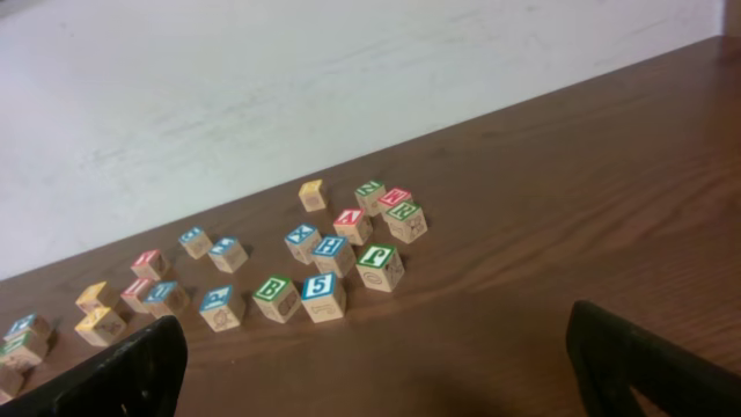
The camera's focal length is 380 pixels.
Operator: How wide is the block at (276, 297), for grasping purposes?
(1) 4.0 centimetres
(2) 6.8 centimetres
Robot: 1
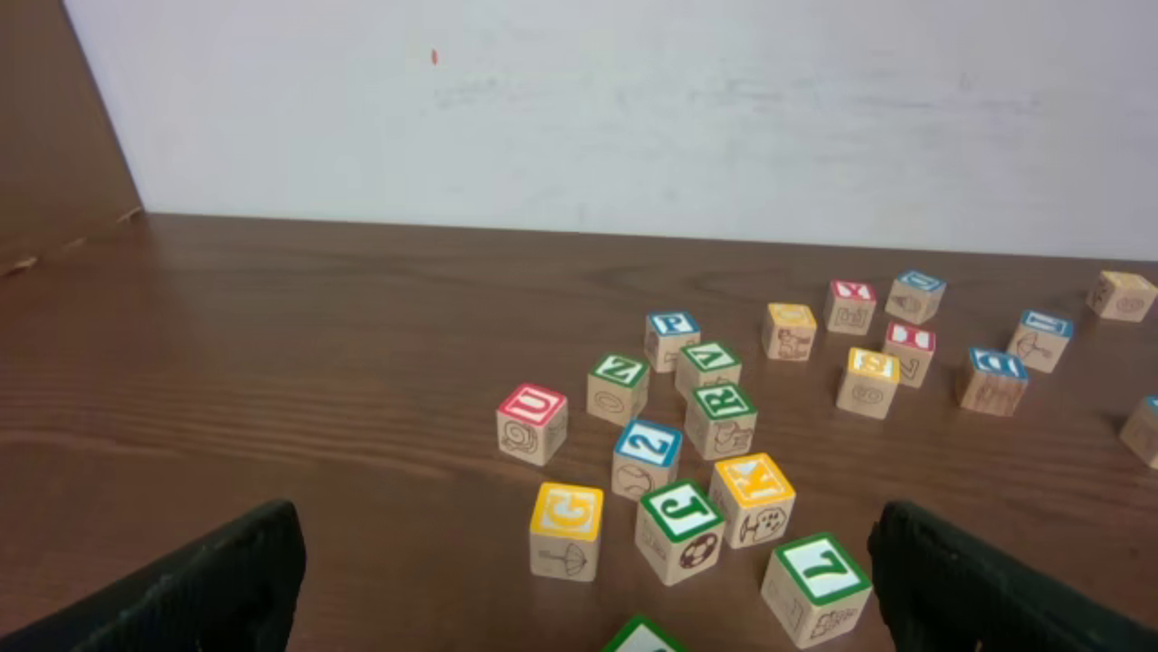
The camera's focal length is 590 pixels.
Operator: How wide is the yellow block at (569, 506), for grasping purposes?
(1) 4.5 centimetres
(2) 11.0 centimetres
(3) 2.9 centimetres
(4) 7.0 centimetres
Robot: 3
